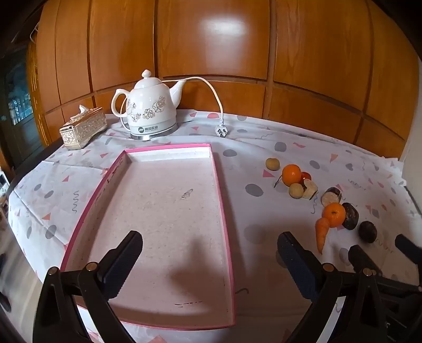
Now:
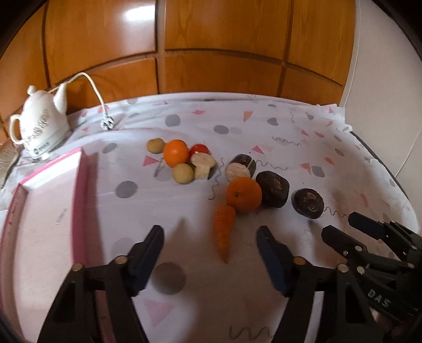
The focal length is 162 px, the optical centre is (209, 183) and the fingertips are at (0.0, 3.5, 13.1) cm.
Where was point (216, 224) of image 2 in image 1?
[319, 229]
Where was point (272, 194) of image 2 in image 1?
[349, 219]
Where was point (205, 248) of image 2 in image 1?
[309, 243]
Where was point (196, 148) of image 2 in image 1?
[303, 175]
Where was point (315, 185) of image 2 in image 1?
[372, 222]
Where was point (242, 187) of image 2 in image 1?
[338, 208]
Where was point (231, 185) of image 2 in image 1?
[329, 206]
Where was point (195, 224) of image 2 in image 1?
[302, 227]
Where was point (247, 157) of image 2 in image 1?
[338, 190]
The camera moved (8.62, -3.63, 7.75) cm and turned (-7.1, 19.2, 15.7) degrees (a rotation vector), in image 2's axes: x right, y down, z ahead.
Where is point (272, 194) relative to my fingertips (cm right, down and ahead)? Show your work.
Same point in image 1: (349, 219)
Lens distortion: too large to triangulate
Estimated depth ≈ 17.4 cm
Right of the camera ≈ 7.1 cm
Down from the camera ≈ 1.3 cm
Offset = (right, down, depth) - fingertips = (7.1, 1.3, 17.4) - (0.0, 3.5, 13.1) = (7.1, -2.2, 4.3) cm
Between the fingers? no
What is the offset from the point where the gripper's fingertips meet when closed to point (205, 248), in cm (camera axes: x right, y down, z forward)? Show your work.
Same point in image 1: (309, 243)
Lens distortion: significant, but it mostly cancels in the depth
Corrected for the turn = (309, 243) rotated by (7.1, -19.2, -15.7) degrees = (251, 197)
Shift in y = 197 - 248 = -51 px
Pixels from centre = 197 - 183 = 14 px
Depth = (focal length * move down - pixels from centre * move ahead) / shift = (162 * (-3.63) - 14 * 7.75) / (-51) = (-588.06 - 108.5) / (-51) = -696.56 / (-51) = 13.7 cm
Right of the camera ≈ -0.4 cm
Down from the camera ≈ 5.8 cm
Offset = (right, down, depth) - fingertips = (-0.4, 5.8, 13.7) - (0.0, 3.5, 13.1) = (-0.4, 2.3, 0.6) cm
Between the fingers? no
